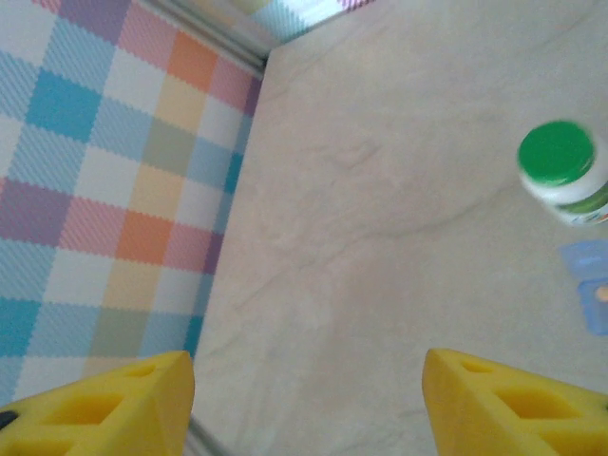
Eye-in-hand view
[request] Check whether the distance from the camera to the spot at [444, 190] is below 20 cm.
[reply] No
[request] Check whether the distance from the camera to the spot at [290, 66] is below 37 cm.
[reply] No
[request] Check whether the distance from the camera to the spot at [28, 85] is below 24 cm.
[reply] No
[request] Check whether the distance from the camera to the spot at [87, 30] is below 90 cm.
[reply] Yes
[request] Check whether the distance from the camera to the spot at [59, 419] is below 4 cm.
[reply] No
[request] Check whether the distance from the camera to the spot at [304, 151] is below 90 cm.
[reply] Yes
